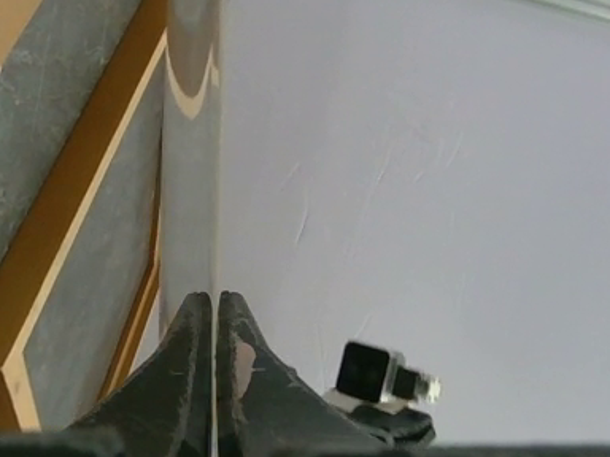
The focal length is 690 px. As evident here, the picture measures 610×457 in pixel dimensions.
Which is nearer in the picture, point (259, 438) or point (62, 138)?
point (259, 438)

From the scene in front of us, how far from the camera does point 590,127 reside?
89.9 centimetres

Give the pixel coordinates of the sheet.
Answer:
(194,80)

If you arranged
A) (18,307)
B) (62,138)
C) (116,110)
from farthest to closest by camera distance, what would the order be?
(116,110), (62,138), (18,307)

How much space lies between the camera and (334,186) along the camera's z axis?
866 millimetres

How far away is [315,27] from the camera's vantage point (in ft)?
2.87

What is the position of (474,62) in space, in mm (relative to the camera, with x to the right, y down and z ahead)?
(210, -209, 892)

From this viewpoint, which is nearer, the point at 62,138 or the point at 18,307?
the point at 18,307

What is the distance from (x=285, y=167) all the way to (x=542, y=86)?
1.112 feet

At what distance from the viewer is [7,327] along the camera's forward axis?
0.26 meters

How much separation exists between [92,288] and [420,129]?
20.62 inches

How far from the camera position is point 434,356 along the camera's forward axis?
0.87m

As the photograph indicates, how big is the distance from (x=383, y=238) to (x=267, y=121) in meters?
0.20

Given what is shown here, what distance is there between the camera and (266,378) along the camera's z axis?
0.10 metres

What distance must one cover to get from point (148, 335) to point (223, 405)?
29.53 inches

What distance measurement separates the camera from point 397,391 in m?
0.51

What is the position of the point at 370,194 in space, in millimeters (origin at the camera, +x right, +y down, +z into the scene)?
(79, -43, 871)

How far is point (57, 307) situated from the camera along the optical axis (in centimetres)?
39.5
